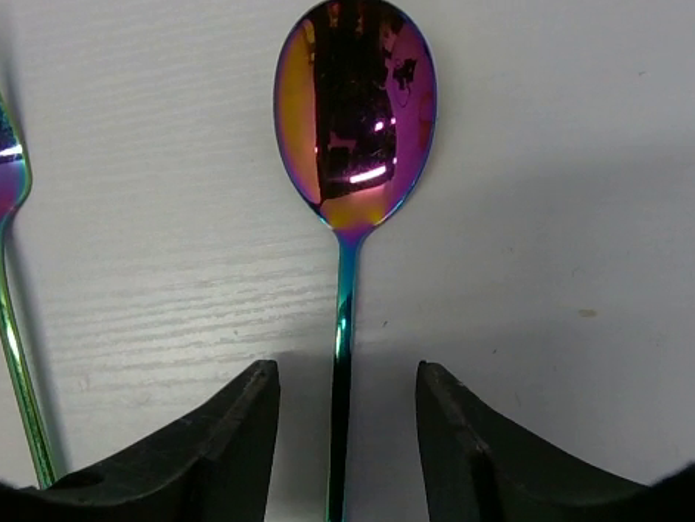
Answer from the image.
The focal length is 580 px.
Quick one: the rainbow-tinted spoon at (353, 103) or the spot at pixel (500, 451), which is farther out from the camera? The rainbow-tinted spoon at (353, 103).
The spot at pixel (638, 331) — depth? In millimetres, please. 148 millimetres.
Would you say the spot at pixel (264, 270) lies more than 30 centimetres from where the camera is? No.
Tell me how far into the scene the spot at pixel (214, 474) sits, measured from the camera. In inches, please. 3.3 inches.
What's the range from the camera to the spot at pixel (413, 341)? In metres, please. 0.152 metres.
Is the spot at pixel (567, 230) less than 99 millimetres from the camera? No.
